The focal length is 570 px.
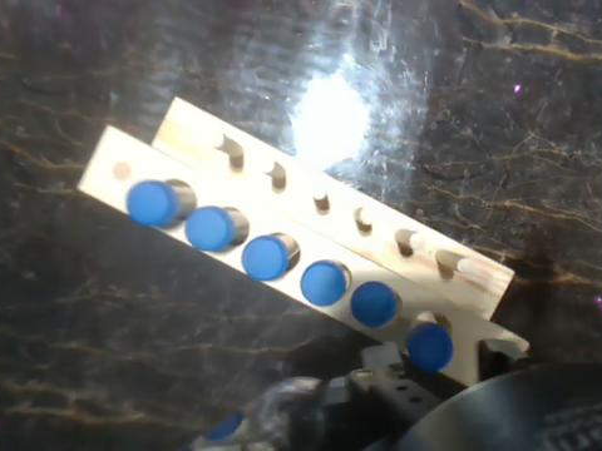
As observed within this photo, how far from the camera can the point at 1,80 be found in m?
0.371

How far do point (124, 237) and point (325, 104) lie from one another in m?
0.154

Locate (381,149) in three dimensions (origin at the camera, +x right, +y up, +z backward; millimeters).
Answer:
(52, 48, -360)

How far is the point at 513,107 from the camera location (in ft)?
1.159

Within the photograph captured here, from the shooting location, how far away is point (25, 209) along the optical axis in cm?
37.6

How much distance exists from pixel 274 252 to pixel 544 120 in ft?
0.678

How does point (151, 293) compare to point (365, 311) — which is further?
point (151, 293)

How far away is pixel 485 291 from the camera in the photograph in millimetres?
346

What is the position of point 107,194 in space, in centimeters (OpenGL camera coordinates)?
(-9.7, 1.5, -29.3)

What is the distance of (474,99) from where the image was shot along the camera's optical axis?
355 millimetres

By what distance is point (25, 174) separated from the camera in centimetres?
37.4

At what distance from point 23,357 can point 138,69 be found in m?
0.201

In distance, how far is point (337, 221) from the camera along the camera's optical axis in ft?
1.157

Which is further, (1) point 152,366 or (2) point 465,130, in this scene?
(1) point 152,366

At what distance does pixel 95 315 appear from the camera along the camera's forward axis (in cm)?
37.9

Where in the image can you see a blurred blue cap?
(221, 430)

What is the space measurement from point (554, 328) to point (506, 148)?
4.80 inches
